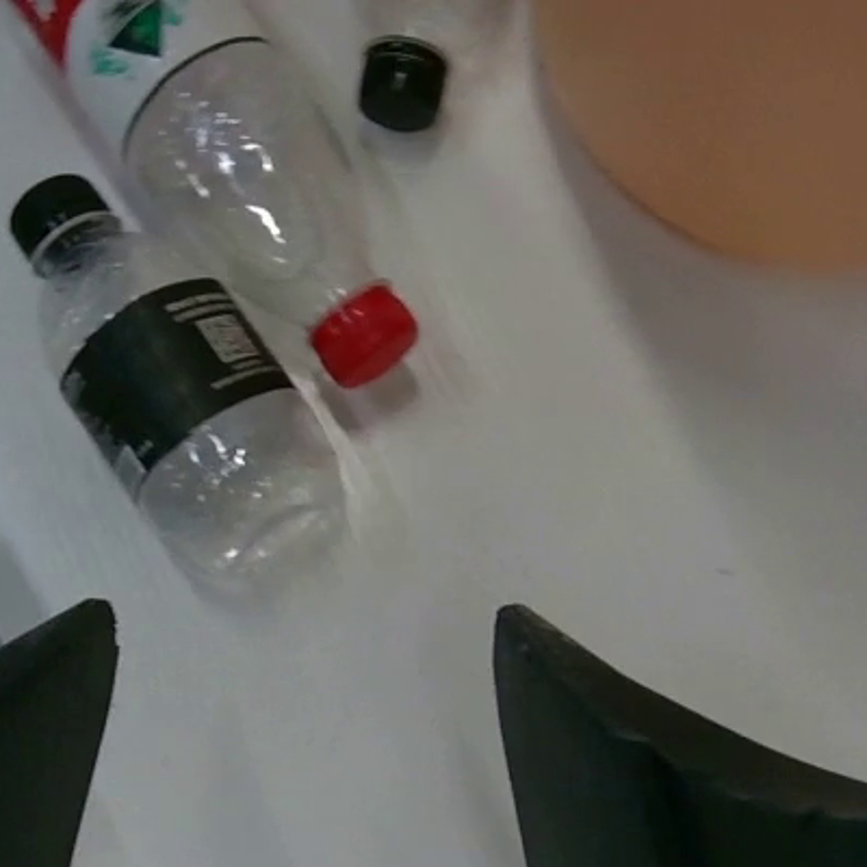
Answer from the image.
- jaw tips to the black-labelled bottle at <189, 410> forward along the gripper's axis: 9 cm
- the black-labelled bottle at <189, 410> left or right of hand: left
